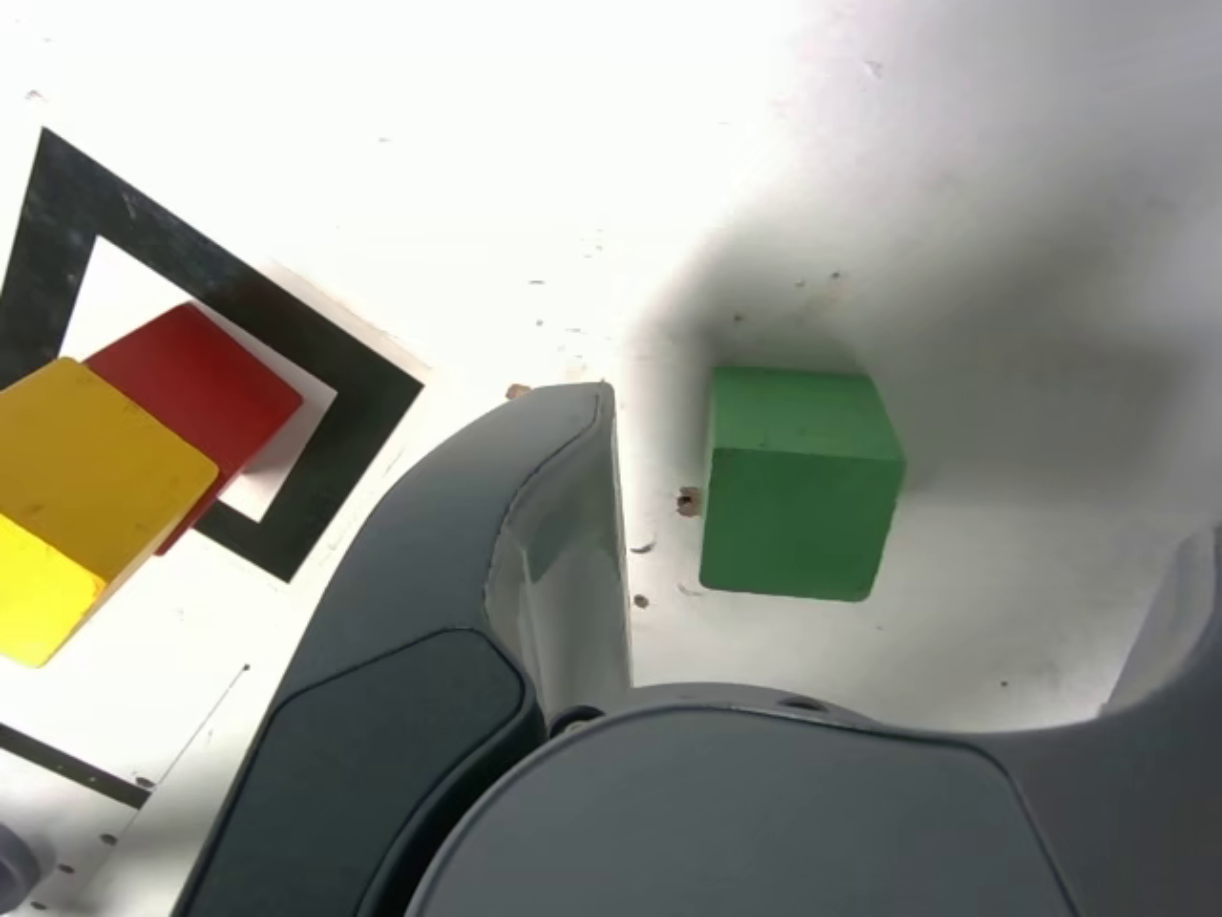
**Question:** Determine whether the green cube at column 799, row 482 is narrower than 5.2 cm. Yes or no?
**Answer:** yes

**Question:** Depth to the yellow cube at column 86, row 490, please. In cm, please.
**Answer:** 14.8 cm

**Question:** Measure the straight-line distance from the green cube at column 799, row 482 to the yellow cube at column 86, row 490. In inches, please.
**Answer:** 5.7 in

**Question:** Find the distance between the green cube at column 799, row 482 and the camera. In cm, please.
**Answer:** 15.8 cm

